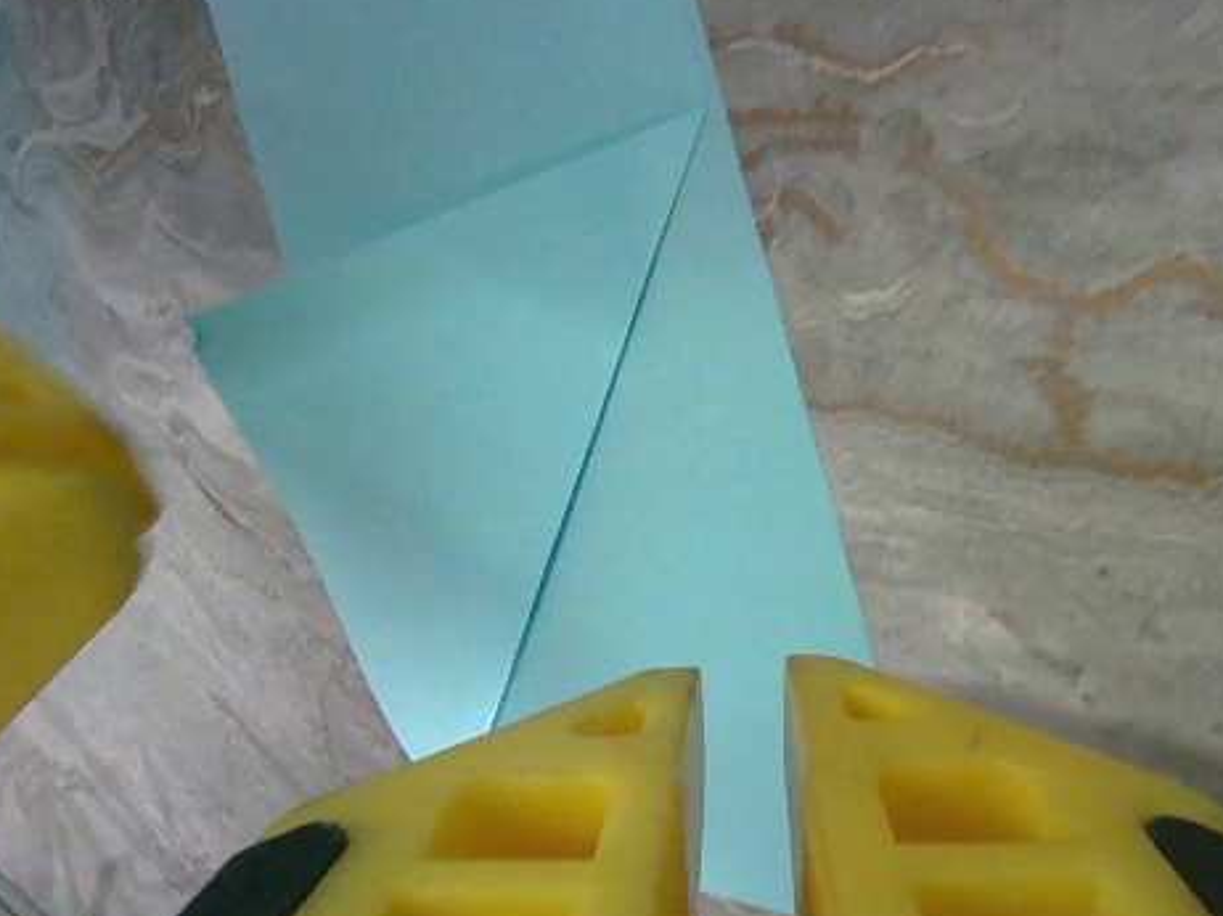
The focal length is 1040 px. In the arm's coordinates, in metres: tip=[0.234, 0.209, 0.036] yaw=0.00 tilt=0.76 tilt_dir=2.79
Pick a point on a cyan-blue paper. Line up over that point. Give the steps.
Cyan-blue paper: pixel (509, 387)
Spot straight below the gripper: (881, 622)
Error right in the image ≈ -0.060 m
Error up in the image ≈ 0.016 m
Image right, in the arm's axes = (cos(yaw), sin(yaw)) = (cos(0.00), sin(0.00)) = (1.000, 0.000)
Image up, in the arm's axes = (-sin(yaw), cos(yaw)) = (0.000, 1.000)
Move = error right × image right + error up × image up = -0.060 × (1.000, 0.000) + 0.016 × (0.000, 1.000) = (-0.060, 0.016) m
New position = tip + move = (0.234, 0.209) + (-0.060, 0.016) = (0.174, 0.225) m
Length of the move = √((-0.060)² + 0.016²) = 0.062 m
Lined up to begin with (within 0.02 m)? 0.062 ≥ 0.02, so no
